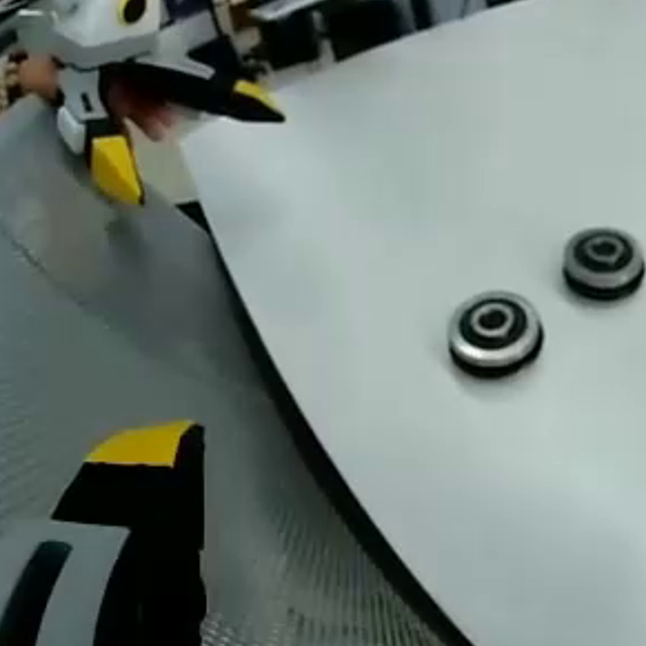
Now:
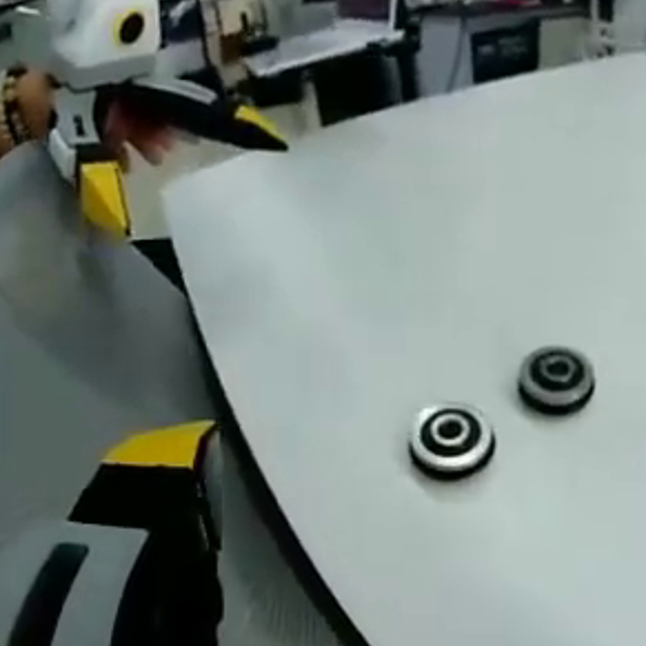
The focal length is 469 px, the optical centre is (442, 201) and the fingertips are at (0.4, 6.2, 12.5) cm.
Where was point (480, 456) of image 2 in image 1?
[527, 347]
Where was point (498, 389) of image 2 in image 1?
[541, 275]
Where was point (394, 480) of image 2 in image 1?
[435, 381]
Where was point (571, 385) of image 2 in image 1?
[619, 266]
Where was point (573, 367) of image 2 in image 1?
[621, 247]
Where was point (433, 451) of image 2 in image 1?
[476, 345]
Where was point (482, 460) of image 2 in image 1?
[530, 351]
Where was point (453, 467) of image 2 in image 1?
[498, 361]
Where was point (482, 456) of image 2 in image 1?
[529, 346]
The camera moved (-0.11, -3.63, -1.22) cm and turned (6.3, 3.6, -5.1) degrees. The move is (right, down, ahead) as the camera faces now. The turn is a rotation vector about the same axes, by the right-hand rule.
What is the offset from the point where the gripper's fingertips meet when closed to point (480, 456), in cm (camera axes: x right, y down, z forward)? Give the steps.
In image 1: (527, 347)
Lens distortion: too large to triangulate
Estimated depth ≈ 20.5 cm
Right of the camera ≈ 1.8 cm
Down from the camera ≈ 12.5 cm
Offset = (right, down, depth) − fingertips = (1.8, 12.5, 20.5) − (0.4, 6.2, 12.5) = (1.4, 6.3, 8.0) cm
Would the fingertips close on that exact spot? no
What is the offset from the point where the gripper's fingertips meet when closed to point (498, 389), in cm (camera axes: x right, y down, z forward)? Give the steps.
In image 1: (541, 275)
Lens distortion: too large to triangulate
Estimated depth ≈ 26.2 cm
Right of the camera ≈ 3.3 cm
Down from the camera ≈ 11.2 cm
Offset = (right, down, depth) − fingertips = (3.3, 11.2, 26.2) − (0.4, 6.2, 12.5) = (2.9, 5.0, 13.7) cm
Would the fingertips close on that exact spot? no
